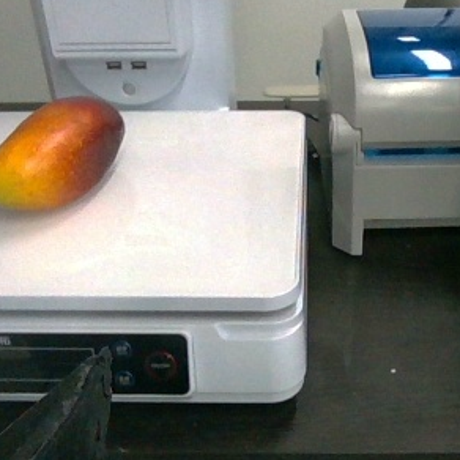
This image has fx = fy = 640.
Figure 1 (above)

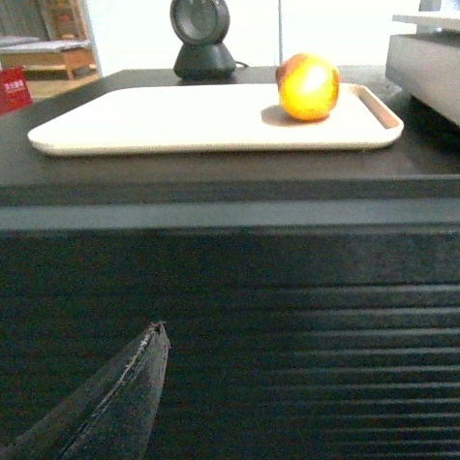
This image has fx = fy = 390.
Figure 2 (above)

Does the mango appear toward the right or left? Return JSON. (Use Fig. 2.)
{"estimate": "right"}
